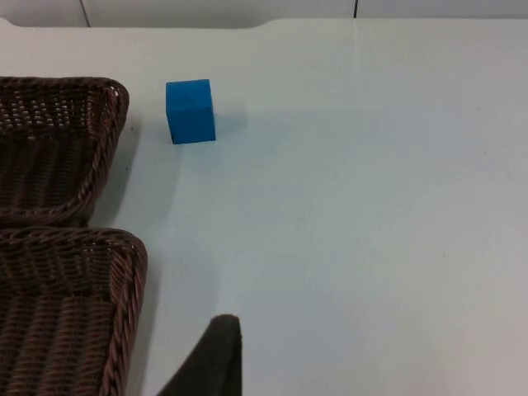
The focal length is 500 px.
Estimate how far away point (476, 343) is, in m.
0.405
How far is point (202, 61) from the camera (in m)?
0.677
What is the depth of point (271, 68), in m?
0.660
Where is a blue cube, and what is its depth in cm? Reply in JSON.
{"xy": [190, 111], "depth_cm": 53.9}
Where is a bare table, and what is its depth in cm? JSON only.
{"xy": [371, 207], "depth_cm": 50.1}
